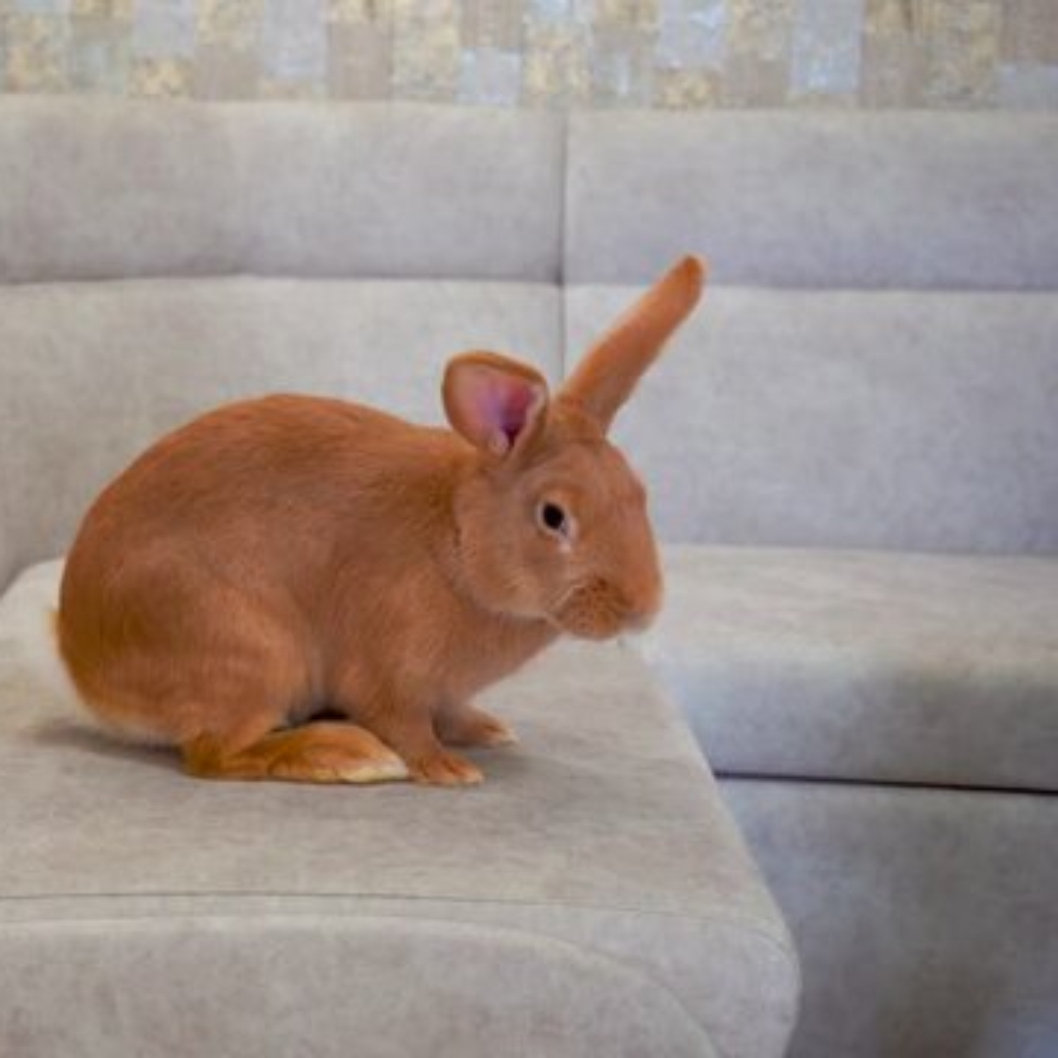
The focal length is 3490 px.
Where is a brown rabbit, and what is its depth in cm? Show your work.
Location: (362, 565)
Endpoints: (80, 683), (697, 295)
Size in the image = √((697 − 80)² + (683 − 295)²) = 729 px
Real size ≈ 41.0 cm
Depth = focal length × real size ÷ size in the image = 3490 × 41.0 ÷ 729 = 196.3 cm
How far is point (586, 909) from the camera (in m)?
1.769
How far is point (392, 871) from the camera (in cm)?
179.4
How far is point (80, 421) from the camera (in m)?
2.748
